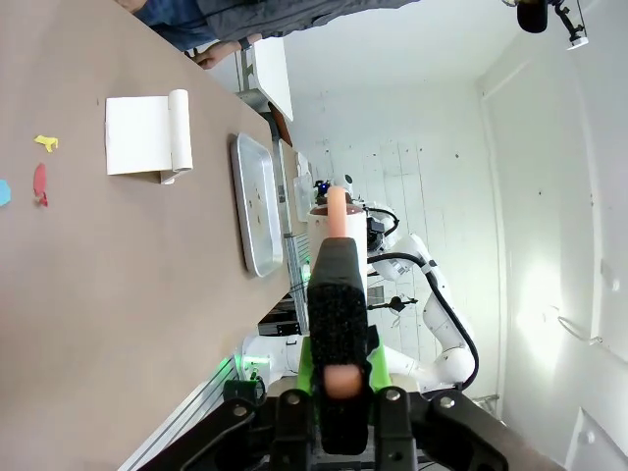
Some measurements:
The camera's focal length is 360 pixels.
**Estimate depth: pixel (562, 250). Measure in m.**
Looking through the camera, pixel (562, 250) is about 2.36 metres away.

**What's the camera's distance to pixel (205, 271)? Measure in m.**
From the lens, pixel (205, 271) is about 0.63 metres away.

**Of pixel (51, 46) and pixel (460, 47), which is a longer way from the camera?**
Given pixel (51, 46) and pixel (460, 47), the farther one from the lens is pixel (460, 47).

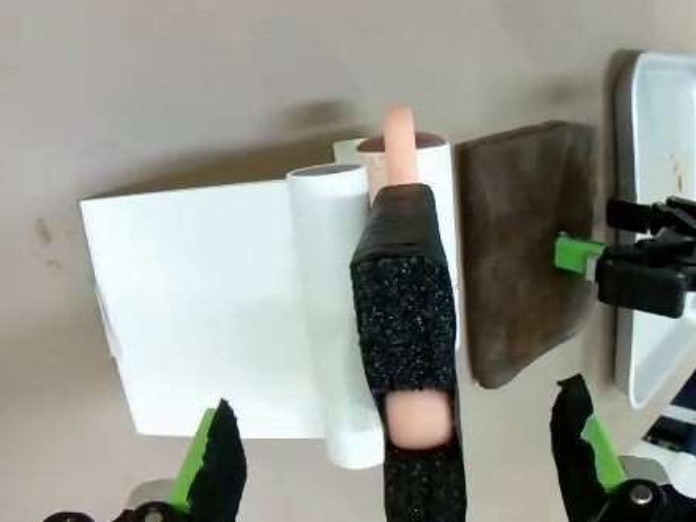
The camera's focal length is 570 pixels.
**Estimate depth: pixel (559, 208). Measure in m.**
Looking through the camera, pixel (559, 208) is about 0.40 metres away.

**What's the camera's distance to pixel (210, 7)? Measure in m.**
From the lens, pixel (210, 7) is about 0.22 metres away.

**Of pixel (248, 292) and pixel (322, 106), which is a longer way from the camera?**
Given pixel (248, 292) and pixel (322, 106), the farther one from the lens is pixel (322, 106).

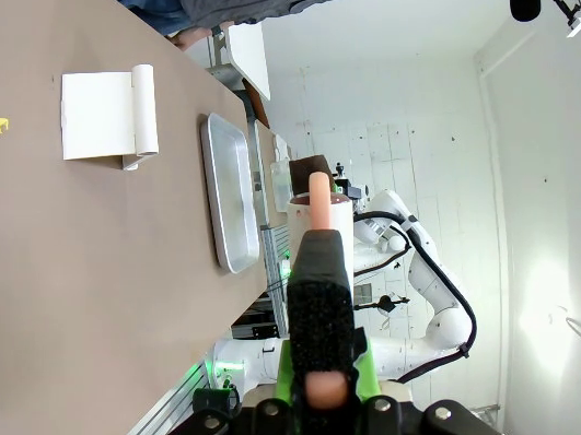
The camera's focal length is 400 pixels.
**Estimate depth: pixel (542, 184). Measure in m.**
Looking through the camera, pixel (542, 184) is about 2.67 metres away.

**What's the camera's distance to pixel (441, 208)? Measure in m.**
From the lens, pixel (441, 208) is about 3.67 metres away.

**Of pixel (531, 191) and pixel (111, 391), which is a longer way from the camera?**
Given pixel (531, 191) and pixel (111, 391), the farther one from the lens is pixel (531, 191).

